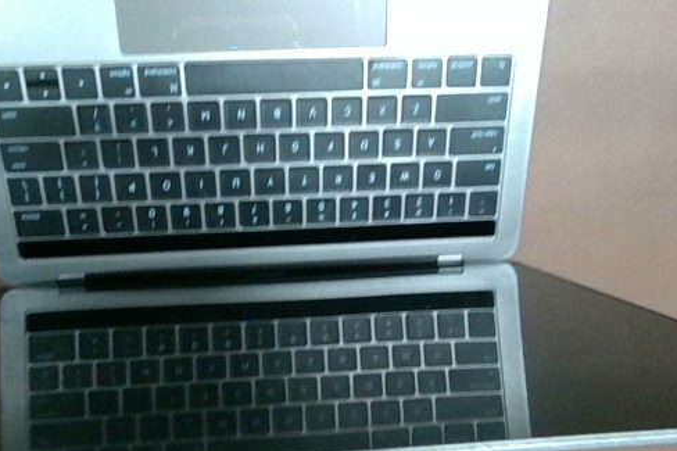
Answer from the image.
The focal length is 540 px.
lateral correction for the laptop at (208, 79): left
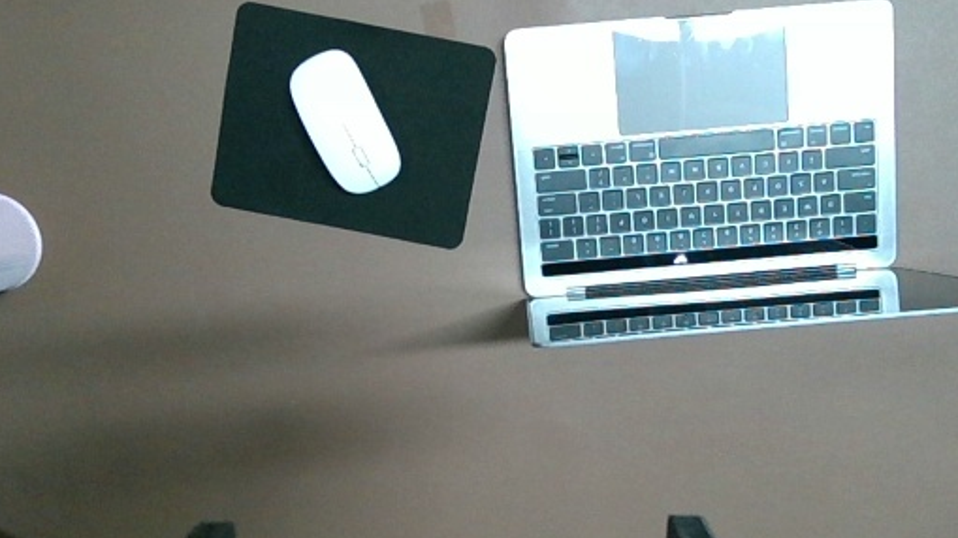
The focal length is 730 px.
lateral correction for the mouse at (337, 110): left
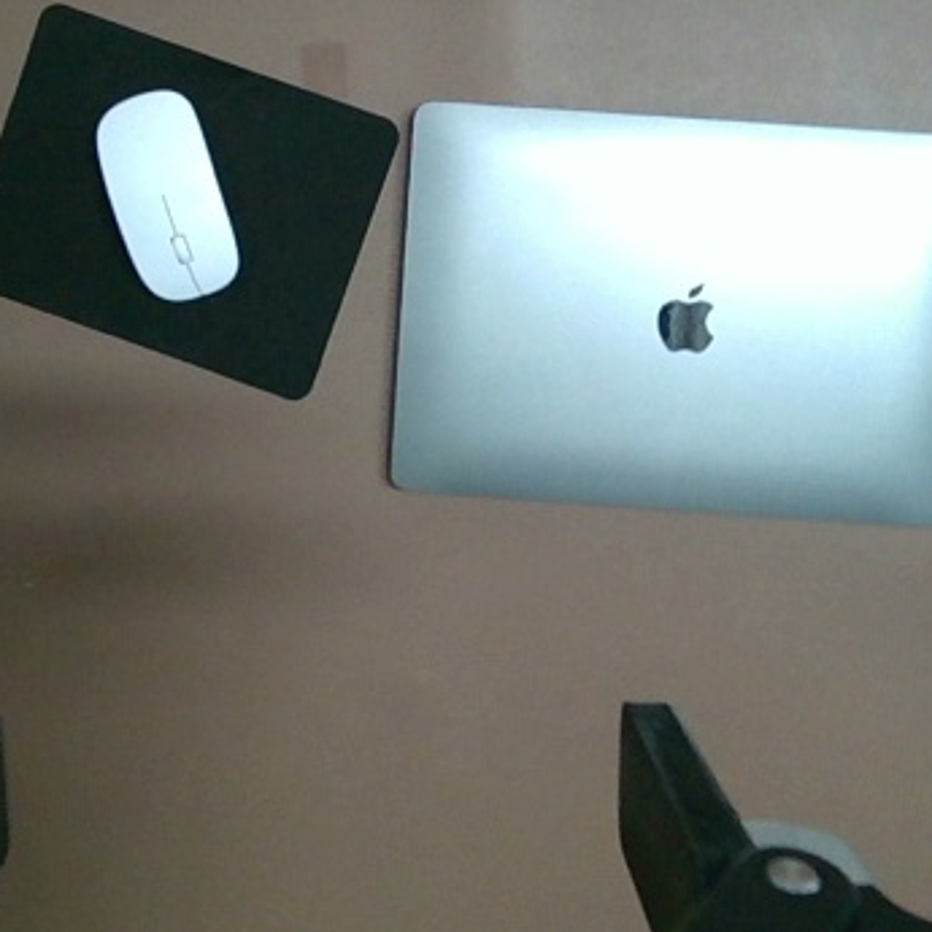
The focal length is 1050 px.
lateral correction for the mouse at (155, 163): left
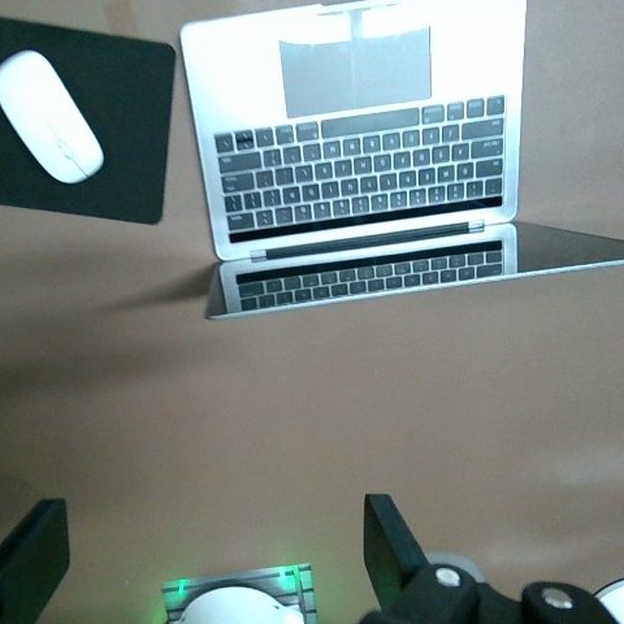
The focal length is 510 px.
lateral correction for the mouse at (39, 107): left
